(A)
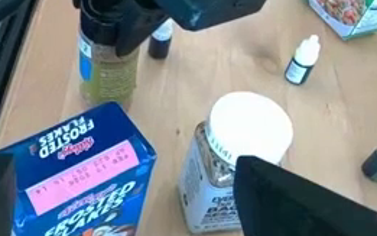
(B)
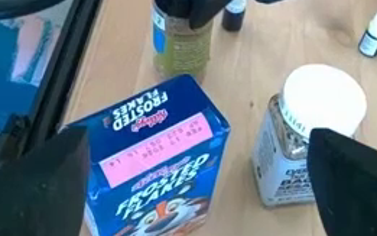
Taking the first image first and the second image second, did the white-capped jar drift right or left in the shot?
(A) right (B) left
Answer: A
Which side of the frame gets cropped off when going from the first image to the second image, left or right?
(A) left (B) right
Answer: B
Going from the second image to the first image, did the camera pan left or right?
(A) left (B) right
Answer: B
